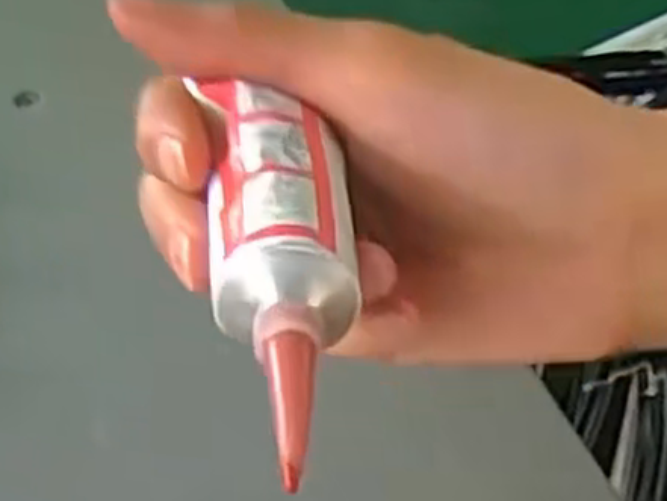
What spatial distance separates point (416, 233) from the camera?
0.768 ft

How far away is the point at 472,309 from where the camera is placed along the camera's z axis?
240mm

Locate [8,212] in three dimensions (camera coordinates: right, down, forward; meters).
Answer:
(-0.125, -0.015, 0.425)

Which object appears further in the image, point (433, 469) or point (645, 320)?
point (433, 469)

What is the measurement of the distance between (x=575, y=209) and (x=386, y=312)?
0.046 metres

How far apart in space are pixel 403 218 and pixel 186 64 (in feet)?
0.179

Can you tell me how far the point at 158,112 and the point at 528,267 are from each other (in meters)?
0.083

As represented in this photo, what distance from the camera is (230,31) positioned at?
22.1 centimetres

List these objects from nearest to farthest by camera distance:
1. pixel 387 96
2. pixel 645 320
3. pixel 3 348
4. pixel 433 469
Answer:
pixel 387 96 → pixel 645 320 → pixel 433 469 → pixel 3 348

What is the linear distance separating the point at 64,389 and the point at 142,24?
17.9 centimetres

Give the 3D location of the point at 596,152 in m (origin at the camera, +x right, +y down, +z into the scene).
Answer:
(0.052, -0.020, 0.225)

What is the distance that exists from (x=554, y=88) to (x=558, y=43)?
2.740 m

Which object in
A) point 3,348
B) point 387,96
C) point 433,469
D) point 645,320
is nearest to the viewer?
point 387,96

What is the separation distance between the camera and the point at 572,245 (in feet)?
0.761

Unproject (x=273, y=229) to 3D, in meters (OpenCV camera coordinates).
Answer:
(-0.010, -0.004, 0.186)

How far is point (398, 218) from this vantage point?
233 mm

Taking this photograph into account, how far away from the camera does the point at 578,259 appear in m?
0.234

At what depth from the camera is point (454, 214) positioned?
9.05 inches

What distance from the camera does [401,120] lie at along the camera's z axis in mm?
222

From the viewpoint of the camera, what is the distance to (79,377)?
37.1cm

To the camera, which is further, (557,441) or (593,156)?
(557,441)

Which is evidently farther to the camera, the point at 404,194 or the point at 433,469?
the point at 433,469

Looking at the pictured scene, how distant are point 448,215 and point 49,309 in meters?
0.206
